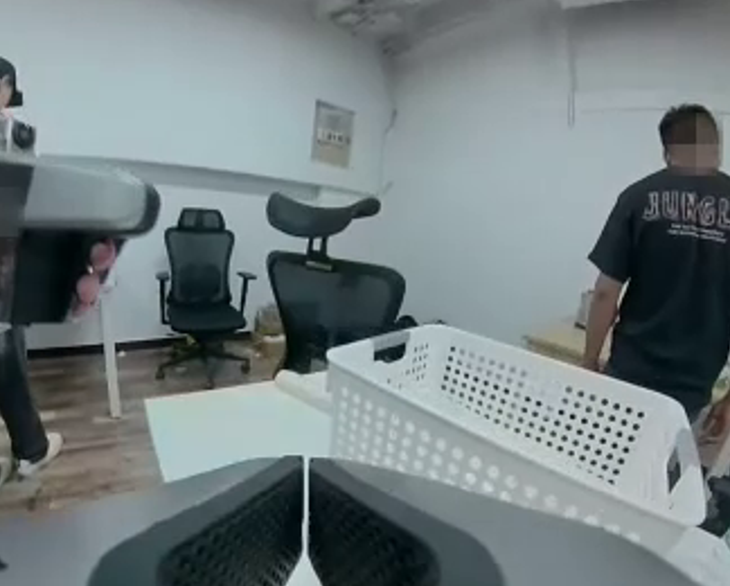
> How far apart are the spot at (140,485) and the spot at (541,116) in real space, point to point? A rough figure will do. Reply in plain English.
Best guess: 3.4 m.
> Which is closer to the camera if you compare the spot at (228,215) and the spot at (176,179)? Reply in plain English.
Going with the spot at (176,179).
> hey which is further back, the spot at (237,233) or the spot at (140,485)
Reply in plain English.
The spot at (237,233) is the farther one.
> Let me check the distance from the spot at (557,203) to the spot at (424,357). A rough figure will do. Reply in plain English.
It comes to 2.4 m.
